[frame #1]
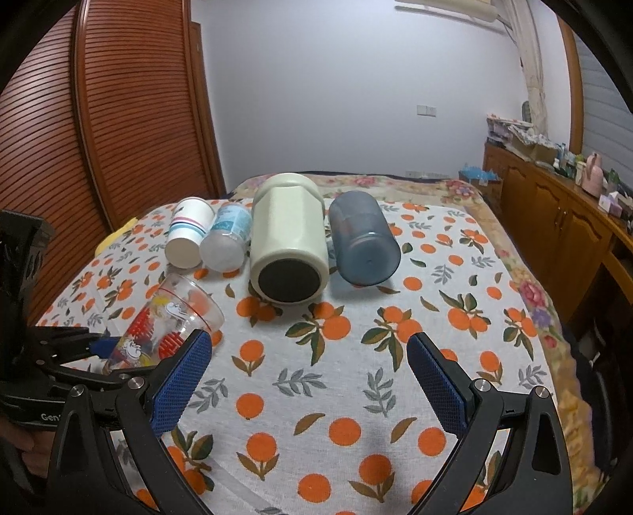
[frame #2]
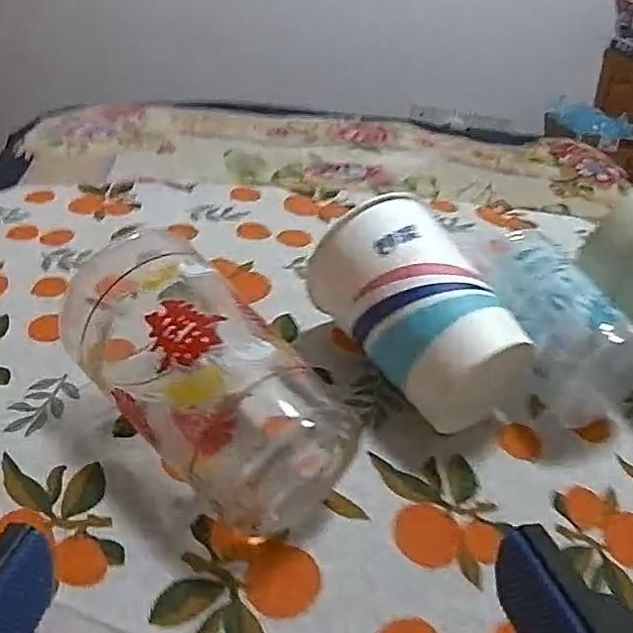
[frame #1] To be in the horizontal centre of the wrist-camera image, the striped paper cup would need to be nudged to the right.
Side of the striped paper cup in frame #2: right.
